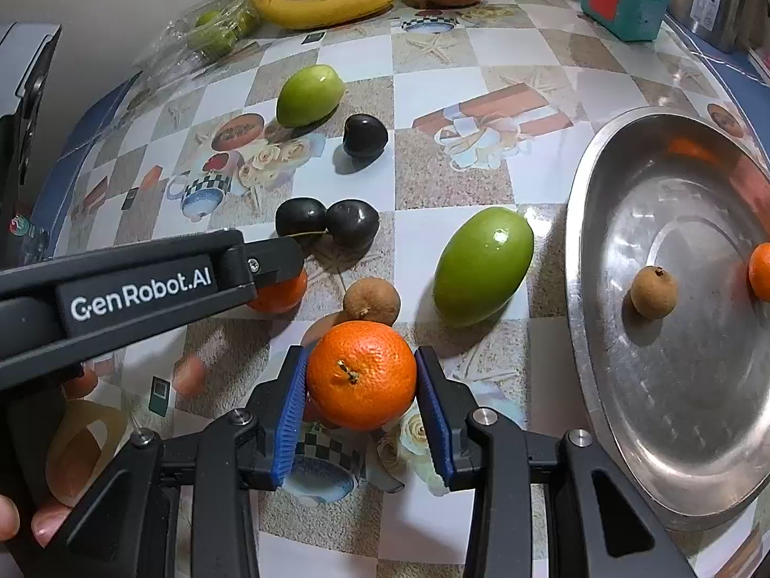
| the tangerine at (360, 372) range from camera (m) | 0.10 |
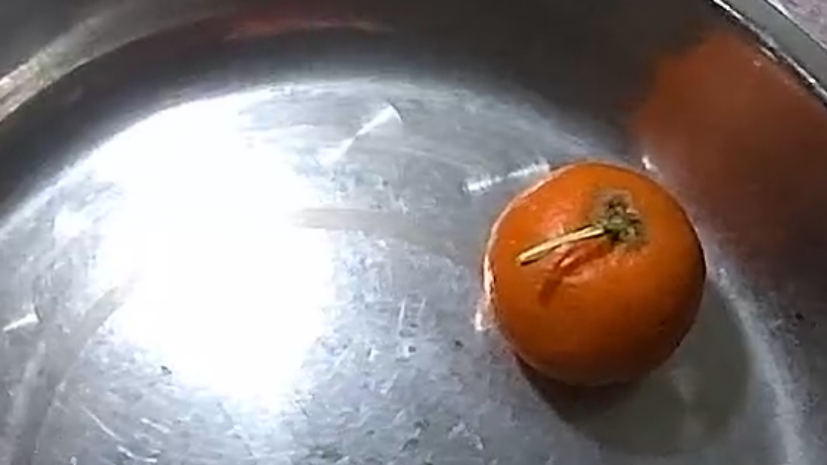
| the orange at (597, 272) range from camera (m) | 0.13 |
